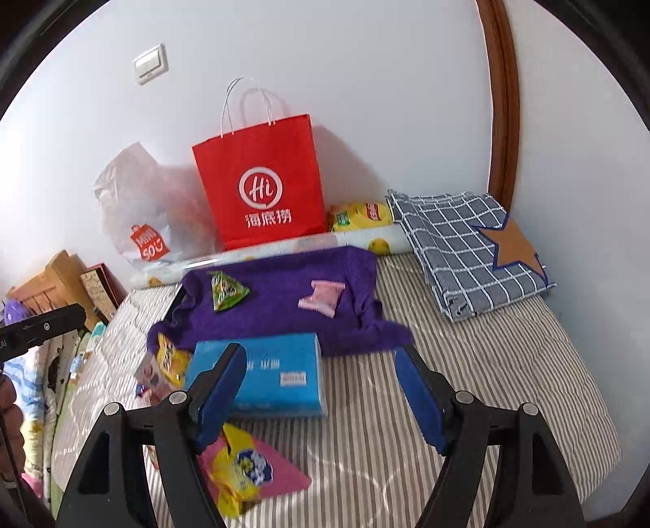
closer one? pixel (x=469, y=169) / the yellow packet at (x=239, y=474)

The yellow packet at (x=239, y=474).

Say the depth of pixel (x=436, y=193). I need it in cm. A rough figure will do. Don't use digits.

Fifty-six centimetres.

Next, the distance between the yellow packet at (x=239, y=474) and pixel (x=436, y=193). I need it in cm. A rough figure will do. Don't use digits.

Sixty-six centimetres.

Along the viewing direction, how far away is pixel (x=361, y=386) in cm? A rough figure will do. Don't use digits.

Twenty-seven centimetres.

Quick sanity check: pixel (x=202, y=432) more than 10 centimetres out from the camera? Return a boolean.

False

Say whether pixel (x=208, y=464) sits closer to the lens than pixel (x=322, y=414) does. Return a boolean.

True

